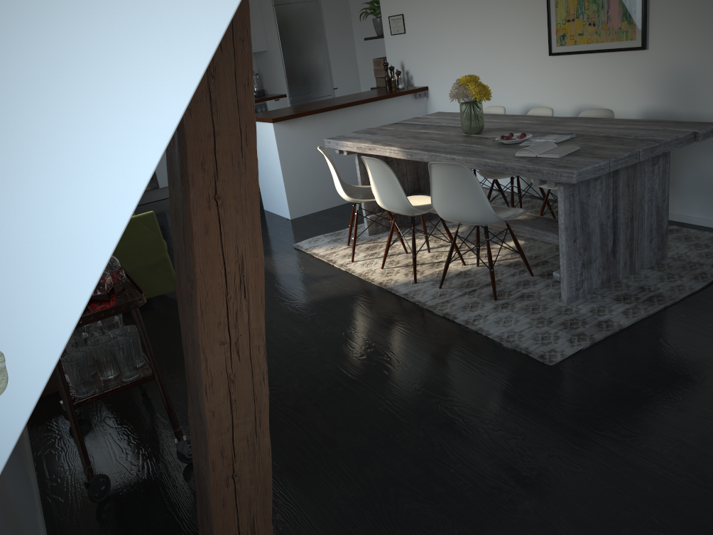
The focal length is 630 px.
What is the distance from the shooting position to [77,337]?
256 cm

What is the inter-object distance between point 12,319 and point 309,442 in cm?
200

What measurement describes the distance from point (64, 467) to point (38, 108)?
2.40m

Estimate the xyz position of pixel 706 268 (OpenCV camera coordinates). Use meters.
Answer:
(1.93, 0.00, 3.46)

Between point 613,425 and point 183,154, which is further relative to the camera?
point 613,425

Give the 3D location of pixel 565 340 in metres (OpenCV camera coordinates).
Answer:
(0.98, 0.34, 2.96)

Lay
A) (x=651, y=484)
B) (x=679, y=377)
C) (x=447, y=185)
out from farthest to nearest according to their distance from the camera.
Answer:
(x=447, y=185)
(x=679, y=377)
(x=651, y=484)

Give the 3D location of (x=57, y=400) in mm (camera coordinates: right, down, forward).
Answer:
(-1491, 663, 3147)

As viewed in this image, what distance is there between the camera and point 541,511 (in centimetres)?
199

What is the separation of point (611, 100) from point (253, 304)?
12.7ft

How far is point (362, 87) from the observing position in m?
8.35

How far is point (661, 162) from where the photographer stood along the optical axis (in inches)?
135

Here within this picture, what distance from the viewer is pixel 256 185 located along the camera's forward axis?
1310mm

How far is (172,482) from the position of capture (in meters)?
2.40

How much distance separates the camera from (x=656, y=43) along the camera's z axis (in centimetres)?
403

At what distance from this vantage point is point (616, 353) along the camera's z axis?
2.81 metres

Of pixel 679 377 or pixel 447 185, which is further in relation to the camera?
pixel 447 185

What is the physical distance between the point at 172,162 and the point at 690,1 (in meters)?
3.69

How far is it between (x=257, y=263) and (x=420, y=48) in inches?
206

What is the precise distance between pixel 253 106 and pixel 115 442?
6.50 ft

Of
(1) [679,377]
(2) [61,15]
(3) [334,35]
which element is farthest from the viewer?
(3) [334,35]

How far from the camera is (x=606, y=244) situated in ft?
11.0

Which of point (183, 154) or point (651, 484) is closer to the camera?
point (183, 154)
